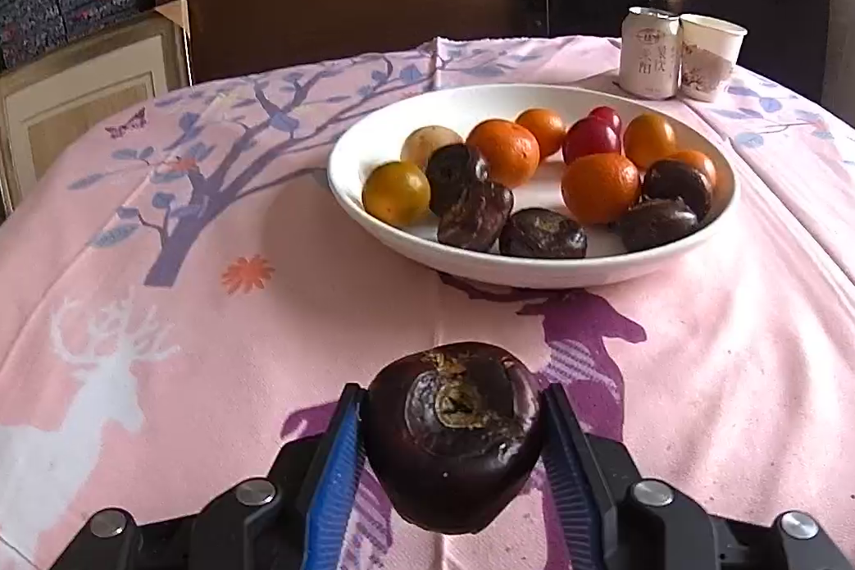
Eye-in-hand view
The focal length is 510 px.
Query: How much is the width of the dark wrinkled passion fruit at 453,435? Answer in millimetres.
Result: roughly 40 millimetres
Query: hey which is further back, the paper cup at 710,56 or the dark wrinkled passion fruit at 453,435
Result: the paper cup
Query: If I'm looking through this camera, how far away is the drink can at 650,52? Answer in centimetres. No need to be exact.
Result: roughly 44 centimetres
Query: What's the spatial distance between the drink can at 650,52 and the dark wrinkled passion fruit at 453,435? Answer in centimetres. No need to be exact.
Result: roughly 47 centimetres
